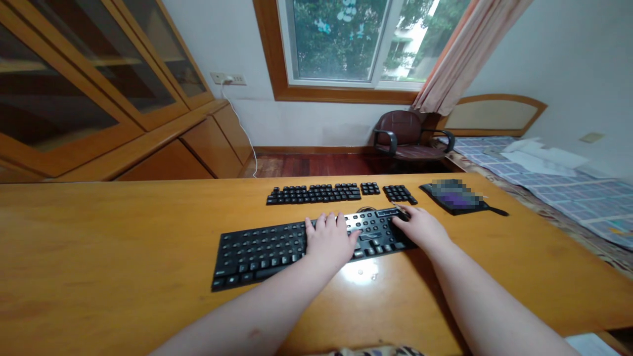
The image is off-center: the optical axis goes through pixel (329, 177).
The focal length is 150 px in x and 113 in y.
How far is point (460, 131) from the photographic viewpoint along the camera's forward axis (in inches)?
63.24

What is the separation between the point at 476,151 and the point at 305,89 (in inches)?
65.32

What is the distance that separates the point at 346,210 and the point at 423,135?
163.1 centimetres

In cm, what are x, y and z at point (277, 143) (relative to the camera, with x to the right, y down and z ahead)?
(-65.4, -57.0, 194.1)

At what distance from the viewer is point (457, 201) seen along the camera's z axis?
1.555ft

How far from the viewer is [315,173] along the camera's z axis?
158.8cm

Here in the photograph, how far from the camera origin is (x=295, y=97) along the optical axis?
54.48 inches

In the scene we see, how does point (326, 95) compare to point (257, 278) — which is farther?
point (326, 95)

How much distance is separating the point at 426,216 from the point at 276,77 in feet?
5.24

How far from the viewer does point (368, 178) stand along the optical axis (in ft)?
1.83

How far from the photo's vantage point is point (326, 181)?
524 millimetres

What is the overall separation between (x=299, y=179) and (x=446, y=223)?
46.0 centimetres

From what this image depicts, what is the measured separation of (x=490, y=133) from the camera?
64.33 inches

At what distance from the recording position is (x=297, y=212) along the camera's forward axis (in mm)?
429

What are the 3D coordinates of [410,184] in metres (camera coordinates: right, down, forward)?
(0.276, 0.031, 0.528)

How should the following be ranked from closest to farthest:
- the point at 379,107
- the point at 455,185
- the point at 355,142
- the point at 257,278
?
the point at 257,278 < the point at 455,185 < the point at 379,107 < the point at 355,142

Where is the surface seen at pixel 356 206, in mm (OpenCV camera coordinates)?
(82, 112, 456)

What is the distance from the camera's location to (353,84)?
1.29m

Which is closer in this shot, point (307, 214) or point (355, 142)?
point (307, 214)

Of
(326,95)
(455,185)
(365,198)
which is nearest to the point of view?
(365,198)

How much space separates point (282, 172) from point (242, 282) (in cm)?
141.0

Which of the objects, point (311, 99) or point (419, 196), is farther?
point (311, 99)

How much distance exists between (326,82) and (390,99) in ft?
2.05
